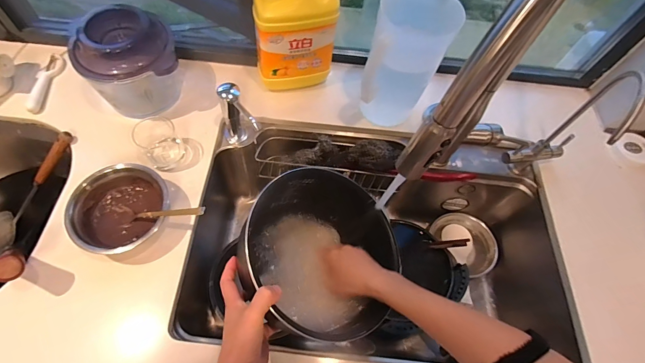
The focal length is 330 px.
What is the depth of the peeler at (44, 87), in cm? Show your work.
Endpoints: (60, 53), (29, 112)
Actual span ~ 13.6 cm
Apparent span = sqrt((60 - 29)**2 + (112 - 53)**2) = 67 px
Depth = focal length * actual span / apparent span = 330 * 13.6 / 67 = 67.0 cm
